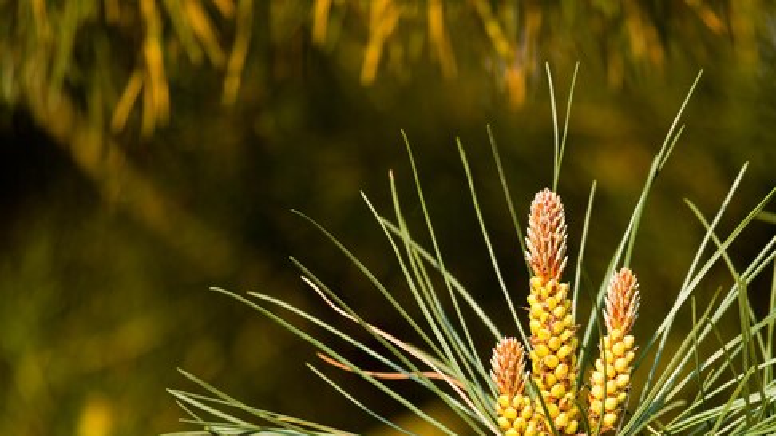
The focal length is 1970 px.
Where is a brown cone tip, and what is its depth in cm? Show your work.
Location: (546, 235)
Opposite edges: (546, 189), (546, 278)
Size in the image = 278 - 189 = 89 px
True size ≈ 2.3 cm
Distance = focal length * true size / size in the image = 1970 * 2.3 / 89 = 50.9 cm
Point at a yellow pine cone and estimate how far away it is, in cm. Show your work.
Location: (551, 313)
Opposite edges: (542, 192), (564, 435)
Size in the image = sqrt((564 - 542)^2 + (435 - 192)^2) = 244 px
True size ≈ 6.3 cm
Distance = focal length * true size / size in the image = 1970 * 6.3 / 244 = 50.9 cm
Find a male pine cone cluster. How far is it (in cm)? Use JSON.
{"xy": [561, 348], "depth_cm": 50.7}
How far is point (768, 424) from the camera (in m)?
0.51
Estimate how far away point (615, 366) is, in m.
0.51
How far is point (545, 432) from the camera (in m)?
0.52
